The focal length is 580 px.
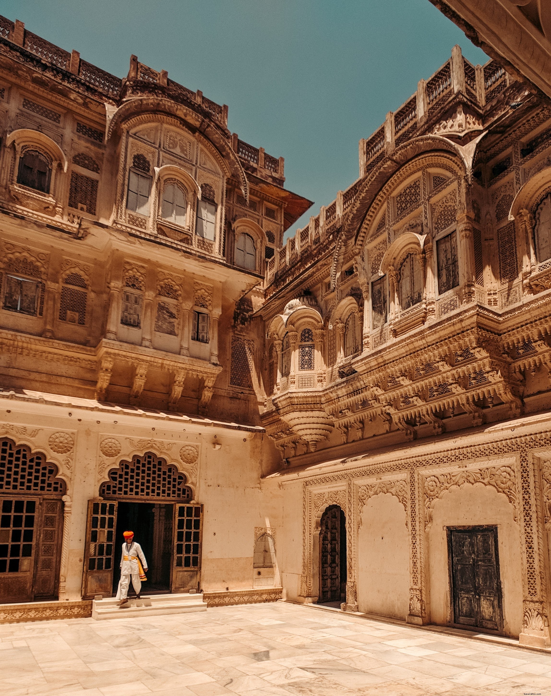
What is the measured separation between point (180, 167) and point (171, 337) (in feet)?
12.8

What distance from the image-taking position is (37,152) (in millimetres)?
12008

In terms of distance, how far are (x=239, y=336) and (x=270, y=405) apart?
6.30ft

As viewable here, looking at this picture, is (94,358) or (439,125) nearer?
(439,125)

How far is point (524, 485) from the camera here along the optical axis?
7.71 meters

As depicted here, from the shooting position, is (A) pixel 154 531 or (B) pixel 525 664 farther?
(A) pixel 154 531

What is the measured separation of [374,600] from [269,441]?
4.75 metres

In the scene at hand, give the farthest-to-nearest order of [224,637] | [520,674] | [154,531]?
1. [154,531]
2. [224,637]
3. [520,674]

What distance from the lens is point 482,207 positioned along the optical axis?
29.5 feet

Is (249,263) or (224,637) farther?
(249,263)

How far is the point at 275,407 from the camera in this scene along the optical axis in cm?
1293

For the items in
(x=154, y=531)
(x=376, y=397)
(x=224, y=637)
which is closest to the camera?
(x=224, y=637)

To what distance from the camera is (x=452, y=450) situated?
889 centimetres

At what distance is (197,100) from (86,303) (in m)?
5.92

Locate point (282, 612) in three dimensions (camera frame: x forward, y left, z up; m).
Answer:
(11.02, -0.13, -5.03)

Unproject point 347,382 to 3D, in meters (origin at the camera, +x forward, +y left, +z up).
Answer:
(11.05, -1.37, -0.65)

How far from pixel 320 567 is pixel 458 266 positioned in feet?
22.9

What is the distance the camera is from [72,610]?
1021cm

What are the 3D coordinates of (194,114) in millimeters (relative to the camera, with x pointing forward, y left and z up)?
(13172, 1846, 5316)

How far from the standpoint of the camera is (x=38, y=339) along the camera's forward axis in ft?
36.1

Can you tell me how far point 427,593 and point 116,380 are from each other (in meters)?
7.07

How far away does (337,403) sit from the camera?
37.9ft

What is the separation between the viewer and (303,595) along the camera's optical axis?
1207cm
